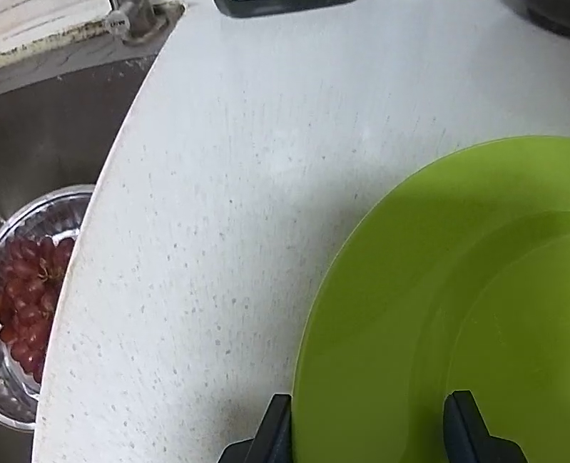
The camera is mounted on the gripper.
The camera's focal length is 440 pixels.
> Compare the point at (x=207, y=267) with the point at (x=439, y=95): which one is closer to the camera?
the point at (x=207, y=267)
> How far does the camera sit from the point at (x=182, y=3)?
0.293 m
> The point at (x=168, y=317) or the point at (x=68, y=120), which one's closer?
the point at (x=168, y=317)
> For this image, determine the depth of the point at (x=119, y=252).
0.172 m
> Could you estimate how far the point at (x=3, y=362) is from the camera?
0.329 m
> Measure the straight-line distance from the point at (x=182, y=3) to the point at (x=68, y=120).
0.133 m
